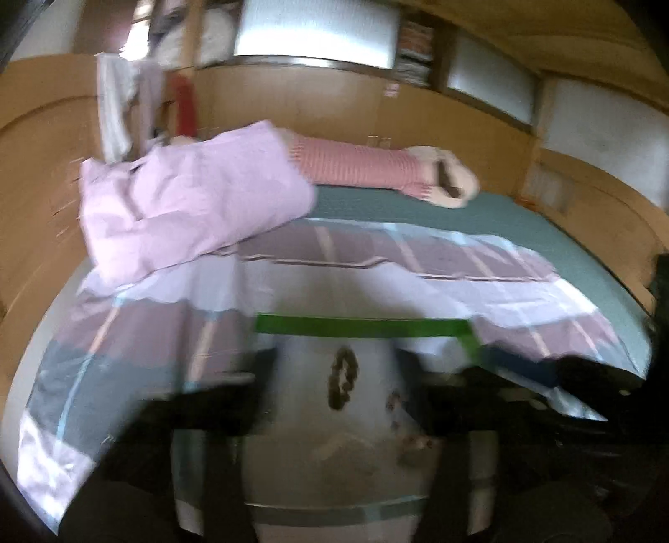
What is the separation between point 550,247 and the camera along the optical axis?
788 mm

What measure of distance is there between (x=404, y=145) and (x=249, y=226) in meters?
0.93

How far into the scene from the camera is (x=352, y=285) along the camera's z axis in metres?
0.46

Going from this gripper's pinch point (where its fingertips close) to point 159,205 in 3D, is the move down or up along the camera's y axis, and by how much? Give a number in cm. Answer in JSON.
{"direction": "up", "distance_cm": 15.3}

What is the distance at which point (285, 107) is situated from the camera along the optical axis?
92.9 centimetres

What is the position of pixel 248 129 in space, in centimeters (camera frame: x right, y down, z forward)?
(-23.2, -36.6, 59.8)

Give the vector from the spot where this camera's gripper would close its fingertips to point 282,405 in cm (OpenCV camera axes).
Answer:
(-5.9, 12.4, 12.5)

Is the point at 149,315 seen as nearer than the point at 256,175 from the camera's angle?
Yes

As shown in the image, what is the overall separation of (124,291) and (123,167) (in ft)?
0.97

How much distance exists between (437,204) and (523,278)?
0.45m

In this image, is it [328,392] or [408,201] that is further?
[408,201]

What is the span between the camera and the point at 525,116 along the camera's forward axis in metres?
1.09

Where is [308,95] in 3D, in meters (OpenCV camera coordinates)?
(-0.111, -0.721, 0.913)

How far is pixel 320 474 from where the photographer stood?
0.624ft

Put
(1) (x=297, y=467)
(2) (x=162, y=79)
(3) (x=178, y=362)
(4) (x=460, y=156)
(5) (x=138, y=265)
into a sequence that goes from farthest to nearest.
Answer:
(4) (x=460, y=156) → (2) (x=162, y=79) → (5) (x=138, y=265) → (3) (x=178, y=362) → (1) (x=297, y=467)

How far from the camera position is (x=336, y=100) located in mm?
946

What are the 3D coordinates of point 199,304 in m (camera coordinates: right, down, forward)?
(-0.210, 0.061, 0.358)

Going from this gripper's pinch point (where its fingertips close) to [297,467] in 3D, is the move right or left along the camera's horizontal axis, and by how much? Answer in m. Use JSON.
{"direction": "left", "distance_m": 0.036}

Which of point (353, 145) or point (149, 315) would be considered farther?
point (353, 145)

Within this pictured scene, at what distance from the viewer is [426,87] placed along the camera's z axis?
115.0cm

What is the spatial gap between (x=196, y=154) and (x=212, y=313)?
0.37 meters

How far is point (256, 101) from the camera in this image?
886 mm

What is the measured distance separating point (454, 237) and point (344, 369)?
0.53m

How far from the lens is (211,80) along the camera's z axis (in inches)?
30.73

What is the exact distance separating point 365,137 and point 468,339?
102.2 cm

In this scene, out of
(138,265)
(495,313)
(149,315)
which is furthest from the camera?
(495,313)

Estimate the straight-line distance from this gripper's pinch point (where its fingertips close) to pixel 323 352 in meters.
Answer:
0.20
